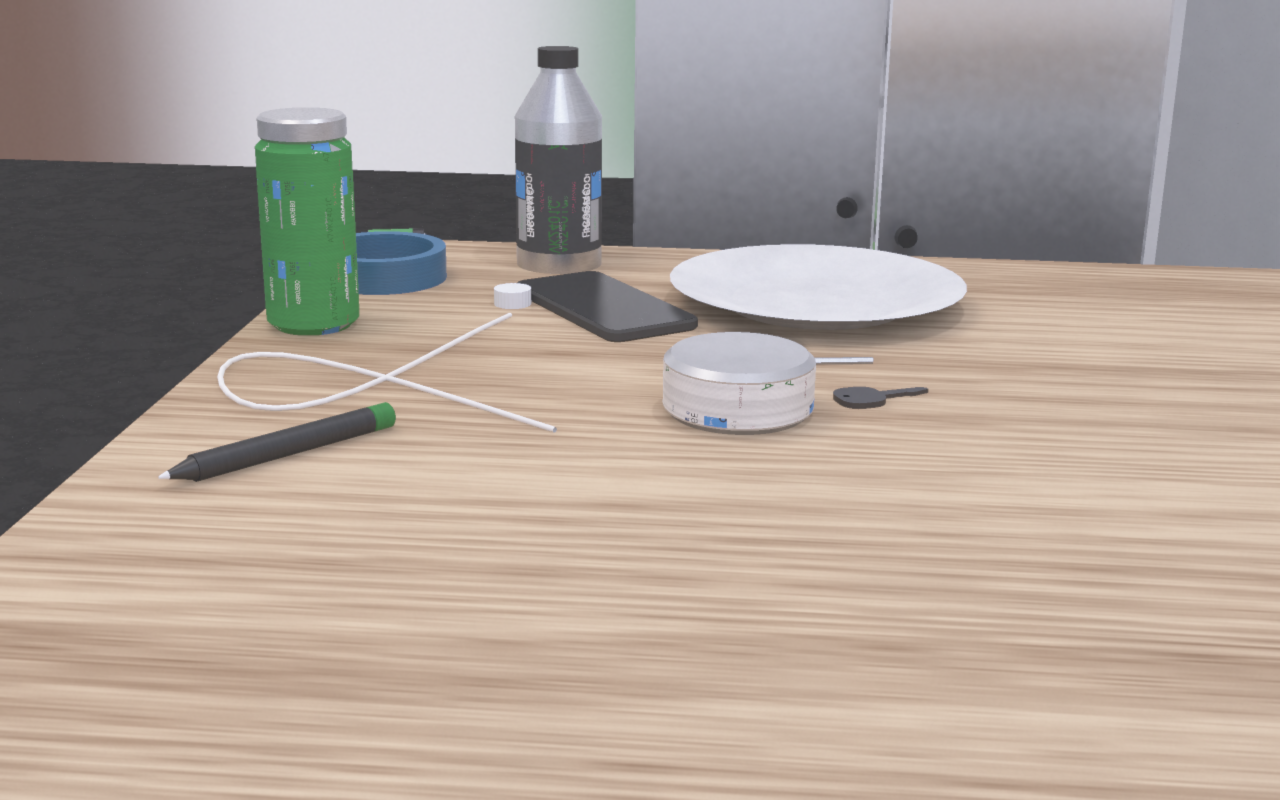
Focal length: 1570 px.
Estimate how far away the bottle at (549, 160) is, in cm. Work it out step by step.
Physical size ~ 6.3 cm
Edges: (515, 160), (601, 160)
Size in the image = 601 - 515 = 86 px
Distance = focal length * physical size / size in the image = 1570 * 6.3 / 86 = 115.0 cm
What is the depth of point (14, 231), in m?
4.71
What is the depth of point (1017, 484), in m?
0.79
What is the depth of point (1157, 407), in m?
0.90
